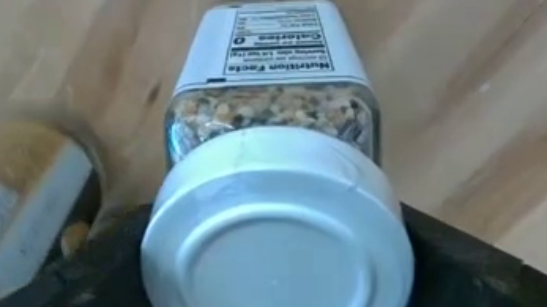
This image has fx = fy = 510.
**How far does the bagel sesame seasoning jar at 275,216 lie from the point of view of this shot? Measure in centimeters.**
Looks like 7.8 cm.

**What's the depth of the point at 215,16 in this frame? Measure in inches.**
5.9 in, roughly.

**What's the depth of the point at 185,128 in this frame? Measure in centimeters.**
The depth is 9.8 cm.

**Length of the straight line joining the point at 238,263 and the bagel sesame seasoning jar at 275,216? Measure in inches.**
That's roughly 0.4 in.

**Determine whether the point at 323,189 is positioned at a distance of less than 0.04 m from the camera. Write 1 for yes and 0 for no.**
0

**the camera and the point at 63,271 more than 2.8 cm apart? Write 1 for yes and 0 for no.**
1

